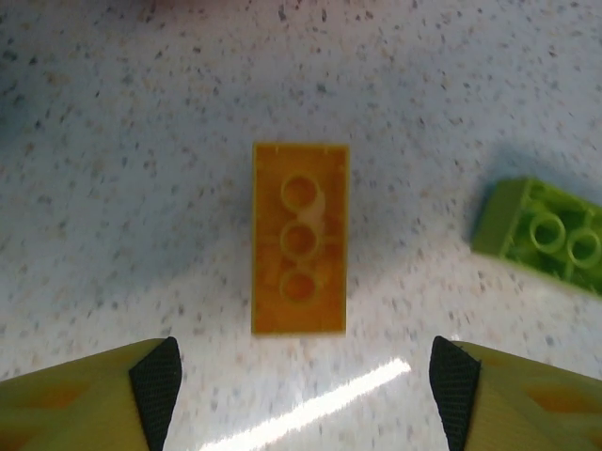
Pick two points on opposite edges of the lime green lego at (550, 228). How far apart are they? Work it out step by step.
Real size ≈ 3.0 cm
Endpoints: (535, 271), (563, 192)
Apparent size = √((563 − 535)² + (271 − 192)²) = 84 px
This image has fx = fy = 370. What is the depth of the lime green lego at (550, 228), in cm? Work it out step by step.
Distance = focal length × real size ÷ apparent size = 370 × 3.0 ÷ 84 = 13.2 cm
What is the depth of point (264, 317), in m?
0.12
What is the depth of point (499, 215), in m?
0.14
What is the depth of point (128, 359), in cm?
7.7
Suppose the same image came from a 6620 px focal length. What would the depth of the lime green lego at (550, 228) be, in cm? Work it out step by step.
Distance = focal length × real size ÷ apparent size = 6620 × 3.0 ÷ 84 = 236.4 cm
